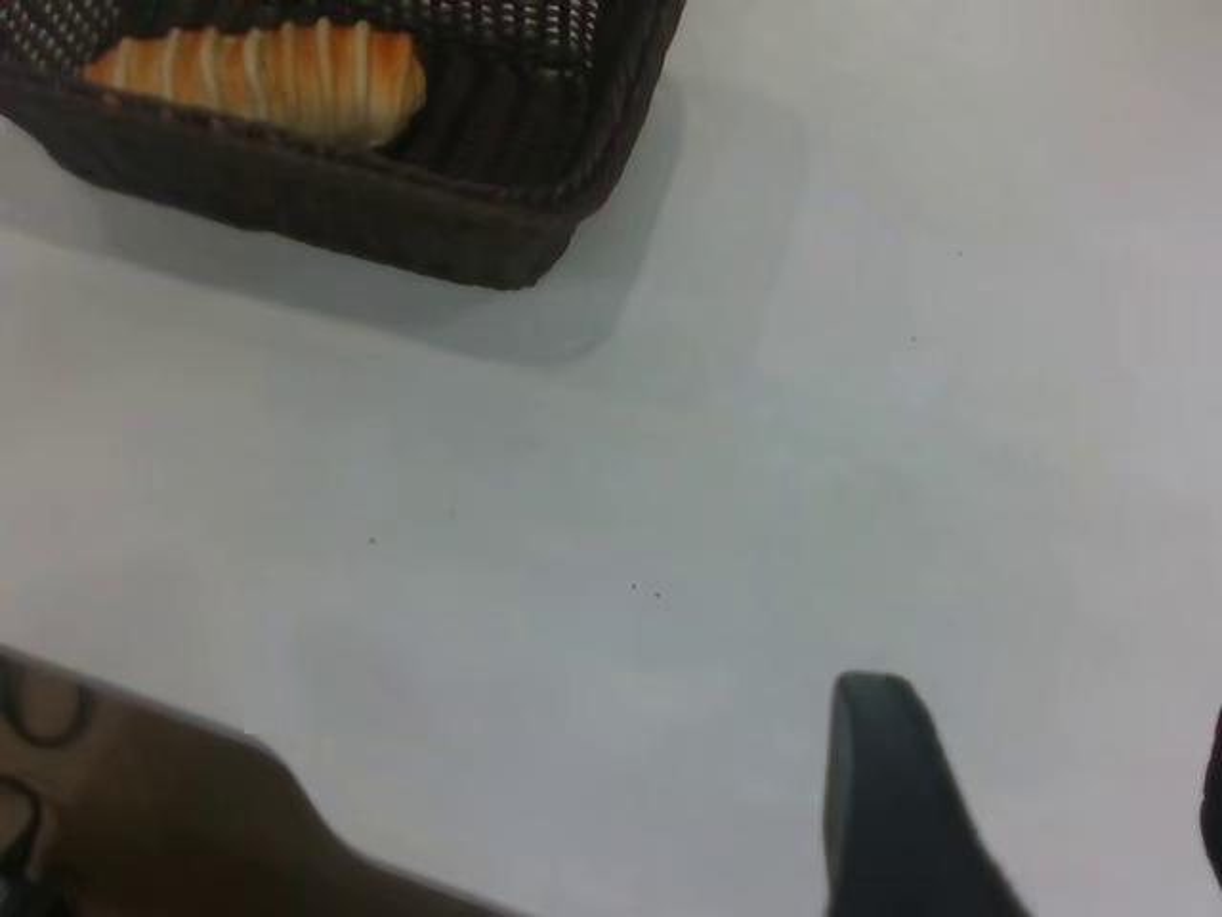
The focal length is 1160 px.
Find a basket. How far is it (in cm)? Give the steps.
Pixel: (344, 193)
Edge pixels: (42, 145), (632, 145)
Apparent size = 632 - 42 = 590 px
Real size ≈ 25.1 cm
Depth = focal length * real size / apparent size = 1160 * 25.1 / 590 = 49.3 cm
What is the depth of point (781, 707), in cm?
44.3
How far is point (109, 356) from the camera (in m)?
0.507
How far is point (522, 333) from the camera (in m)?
0.525
